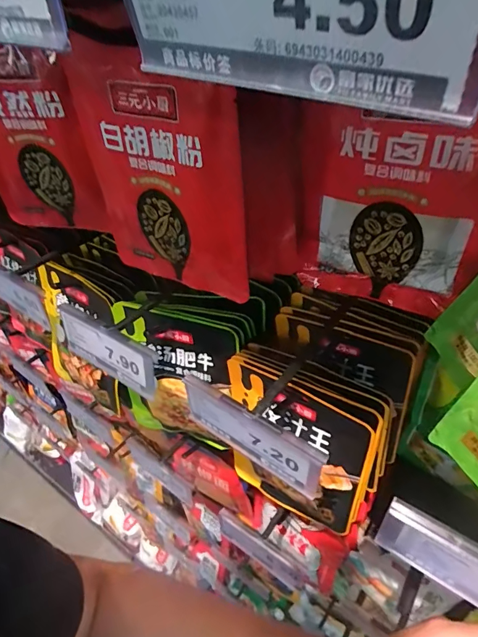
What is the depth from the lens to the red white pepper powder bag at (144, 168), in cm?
26.1
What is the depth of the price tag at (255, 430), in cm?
25.7
